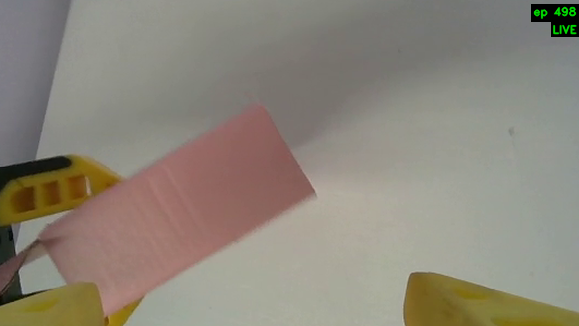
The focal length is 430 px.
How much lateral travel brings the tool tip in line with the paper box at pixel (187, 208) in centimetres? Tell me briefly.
Approximately 2.3 centimeters left.
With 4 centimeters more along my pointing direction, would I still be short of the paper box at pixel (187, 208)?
Yes.
